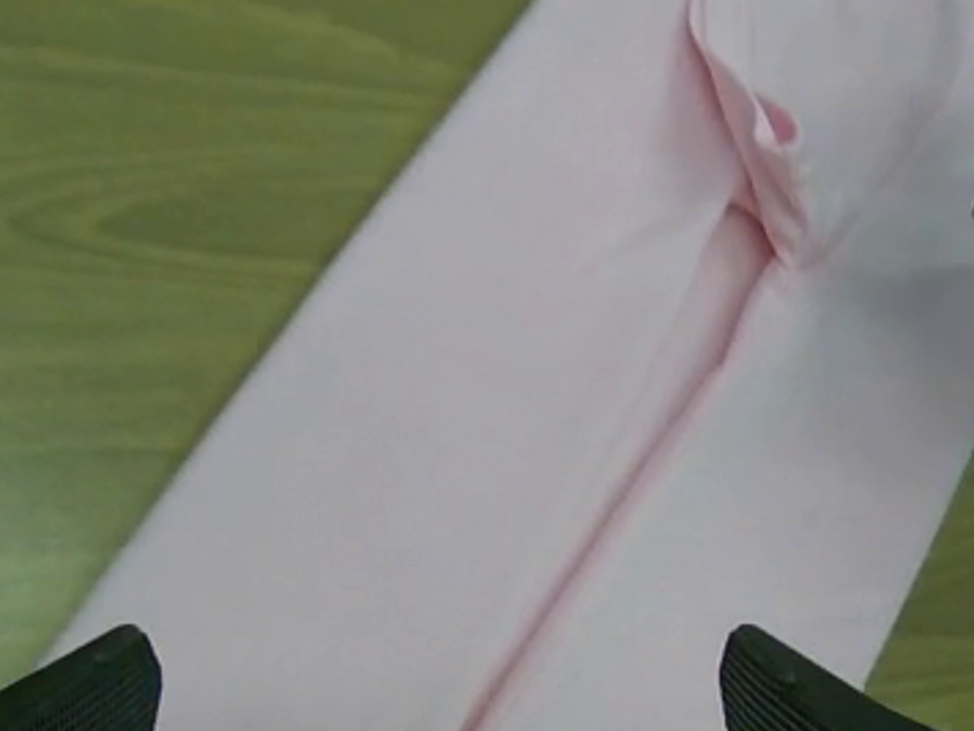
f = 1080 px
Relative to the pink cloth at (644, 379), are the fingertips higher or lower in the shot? lower
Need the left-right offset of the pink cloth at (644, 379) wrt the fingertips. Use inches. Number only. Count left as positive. -2.4
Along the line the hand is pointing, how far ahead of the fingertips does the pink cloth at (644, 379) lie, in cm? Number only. 18.3
